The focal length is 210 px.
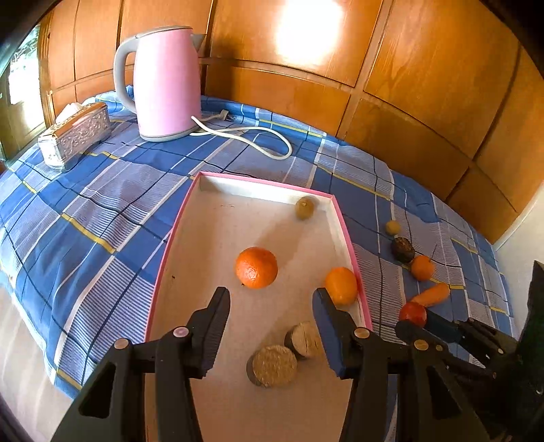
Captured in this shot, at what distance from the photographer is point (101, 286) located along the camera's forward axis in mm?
157

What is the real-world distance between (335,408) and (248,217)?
23.3cm

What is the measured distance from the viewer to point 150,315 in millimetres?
130

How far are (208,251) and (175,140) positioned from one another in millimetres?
281

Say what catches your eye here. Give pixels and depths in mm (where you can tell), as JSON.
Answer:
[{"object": "pink-rimmed tray", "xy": [344, 235], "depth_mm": 239}, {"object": "embossed silver box", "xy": [77, 134]}, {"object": "pink kettle", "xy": [167, 81], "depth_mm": 265}, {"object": "dimpled orange", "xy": [256, 268], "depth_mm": 177}]

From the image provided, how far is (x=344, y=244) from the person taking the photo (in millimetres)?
234

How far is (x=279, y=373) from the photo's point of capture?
12.8 centimetres

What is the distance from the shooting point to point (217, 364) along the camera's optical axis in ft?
0.477

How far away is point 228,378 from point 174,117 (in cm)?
42.0

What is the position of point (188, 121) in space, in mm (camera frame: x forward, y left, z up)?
(351, 165, 232)

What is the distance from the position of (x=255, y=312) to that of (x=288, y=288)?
1.70 inches

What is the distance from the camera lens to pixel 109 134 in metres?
0.351

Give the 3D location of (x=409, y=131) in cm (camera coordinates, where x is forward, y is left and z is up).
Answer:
(37.9, -34.2, 25.8)

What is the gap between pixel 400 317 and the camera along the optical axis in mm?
154

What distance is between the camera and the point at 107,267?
172mm

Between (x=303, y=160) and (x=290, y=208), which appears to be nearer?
(x=290, y=208)

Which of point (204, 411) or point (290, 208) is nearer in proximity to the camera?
point (204, 411)

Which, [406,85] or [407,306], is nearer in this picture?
[407,306]
